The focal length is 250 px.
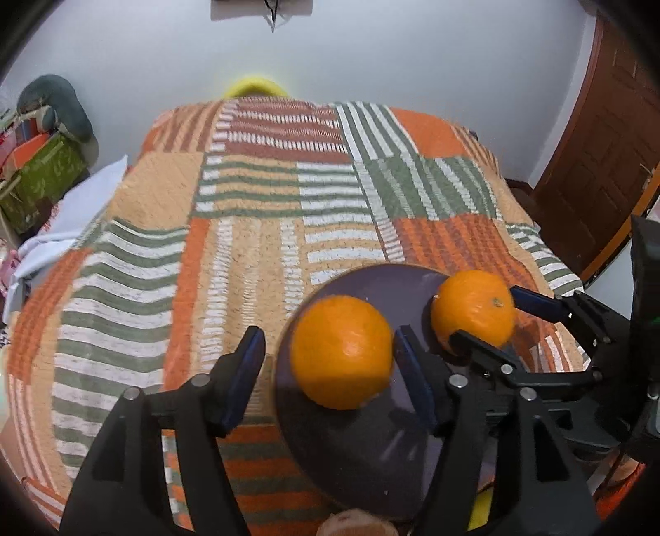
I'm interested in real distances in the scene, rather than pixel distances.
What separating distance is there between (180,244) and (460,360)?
26.3 centimetres

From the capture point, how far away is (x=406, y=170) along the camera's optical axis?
31.7 cm

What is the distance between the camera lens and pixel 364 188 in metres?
0.30

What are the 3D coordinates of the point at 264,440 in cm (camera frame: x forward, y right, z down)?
(12.5, -4.1, 10.7)

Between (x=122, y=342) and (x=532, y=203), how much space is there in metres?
2.34

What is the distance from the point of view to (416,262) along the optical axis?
0.24 metres

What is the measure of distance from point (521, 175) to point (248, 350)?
2.29 m

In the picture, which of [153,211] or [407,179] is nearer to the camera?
[153,211]

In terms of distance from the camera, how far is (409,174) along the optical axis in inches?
12.35

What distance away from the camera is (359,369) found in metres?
0.09

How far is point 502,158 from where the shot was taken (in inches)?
54.92

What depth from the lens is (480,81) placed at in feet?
3.05

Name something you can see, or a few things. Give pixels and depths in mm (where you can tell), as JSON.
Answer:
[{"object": "wooden door", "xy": [598, 165]}, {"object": "dark purple plate", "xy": [363, 450], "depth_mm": 126}]

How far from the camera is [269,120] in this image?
341 millimetres

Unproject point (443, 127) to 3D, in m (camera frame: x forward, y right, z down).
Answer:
(0.394, 0.213, -0.263)

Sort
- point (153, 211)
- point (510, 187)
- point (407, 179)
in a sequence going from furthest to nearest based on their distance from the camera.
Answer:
1. point (510, 187)
2. point (407, 179)
3. point (153, 211)

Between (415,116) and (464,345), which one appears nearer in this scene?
(464,345)

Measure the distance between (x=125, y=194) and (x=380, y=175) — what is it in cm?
32.0
